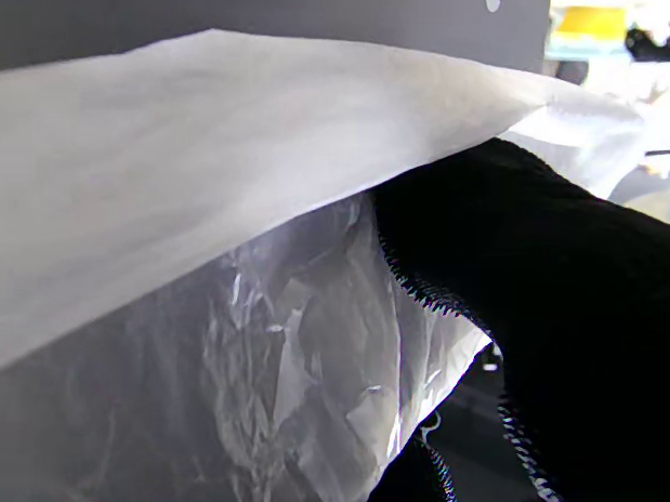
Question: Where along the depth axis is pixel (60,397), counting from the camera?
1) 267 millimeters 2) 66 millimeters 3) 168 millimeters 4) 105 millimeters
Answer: 2

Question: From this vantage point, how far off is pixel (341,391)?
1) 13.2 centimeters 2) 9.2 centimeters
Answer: 2

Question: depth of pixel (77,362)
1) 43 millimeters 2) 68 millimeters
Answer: 2

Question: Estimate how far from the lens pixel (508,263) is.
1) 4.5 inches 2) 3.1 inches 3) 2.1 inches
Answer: 2

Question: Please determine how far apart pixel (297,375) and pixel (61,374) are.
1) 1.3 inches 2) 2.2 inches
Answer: 1

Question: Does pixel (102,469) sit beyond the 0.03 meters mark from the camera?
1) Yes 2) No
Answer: 1

